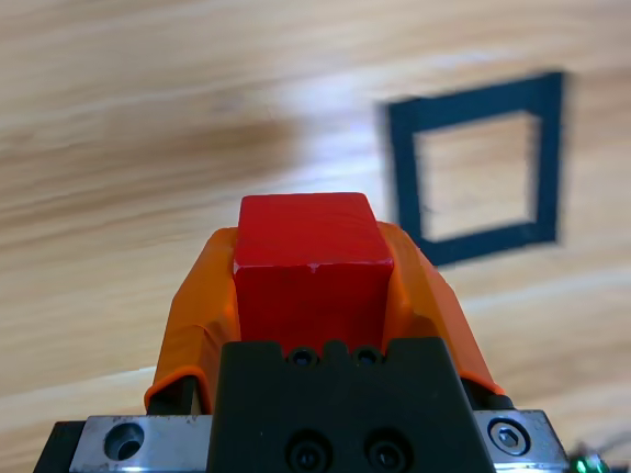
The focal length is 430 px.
Give me the width of the square at (x=477, y=168), please. Use a full sentence. -> A grasp on the square at (x=477, y=168) requires a jaw opening of about 9.4 cm.
Give the depth of the red cube at (x=308, y=268) relative to the camera. Use a full sentence. -> The red cube at (x=308, y=268) has a depth from the camera of 10.7 cm.
Distance, the red cube at (x=308, y=268) to the square at (x=477, y=168)? Use a full sentence. -> The actual distance between the red cube at (x=308, y=268) and the square at (x=477, y=168) is close to 17.0 cm.
